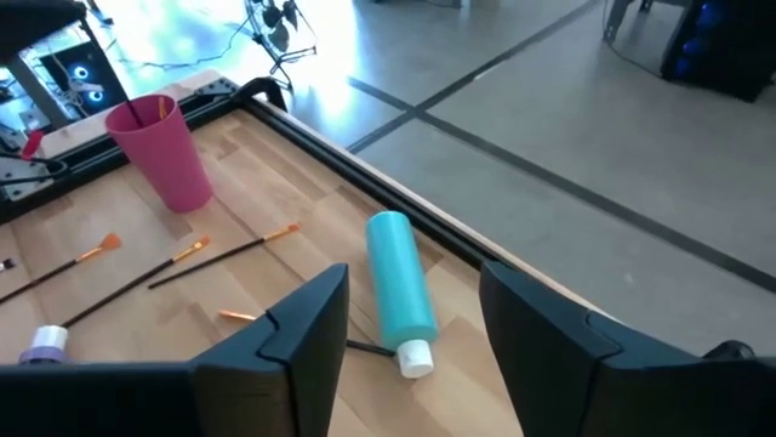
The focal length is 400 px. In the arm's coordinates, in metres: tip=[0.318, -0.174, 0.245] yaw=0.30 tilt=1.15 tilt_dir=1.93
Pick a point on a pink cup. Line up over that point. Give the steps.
Pink cup: at (164, 152)
Going straight down, the gripper lands: below the image
Gap right in the image ~ -0.277 m
Gap up in the image ~ 0.292 m
Image right, in the arm's axes = (cos(yaw), sin(yaw)) = (cos(0.30), sin(0.30)) = (0.955, 0.296)
Image up, in the arm's axes = (-sin(yaw), cos(yaw)) = (-0.296, 0.955)
Move = gap right * image right + gap up * image up = -0.277 * (0.955, 0.296) + 0.292 * (-0.296, 0.955) = (-0.351, 0.197) m
Target = tip + move = (0.318, -0.174) + (-0.351, 0.197) = (-0.033, 0.023) m
Length of the move = sqrt((-0.351)**2 + 0.197**2) = 0.403 m
Lined up already (within 0.02 m)? 0.403 >= 0.02, so no
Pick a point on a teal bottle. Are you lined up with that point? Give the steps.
Teal bottle: at (400, 282)
Going straight down, the gripper lands: below the image
Gap right in the image ~ -0.021 m
Gap up in the image ~ 0.144 m
Image right, in the arm's axes = (cos(yaw), sin(yaw)) = (cos(0.30), sin(0.30)) = (0.955, 0.296)
Image up, in the arm's axes = (-sin(yaw), cos(yaw)) = (-0.296, 0.955)
Move = gap right * image right + gap up * image up = -0.021 * (0.955, 0.296) + 0.144 * (-0.296, 0.955) = (-0.063, 0.131) m
Target = tip + move = (0.318, -0.174) + (-0.063, 0.131) = (0.255, -0.043) m
Length of the move = sqrt((-0.063)**2 + 0.131**2) = 0.145 m
Lined up (within 0.02 m)? 0.145 >= 0.02, so no
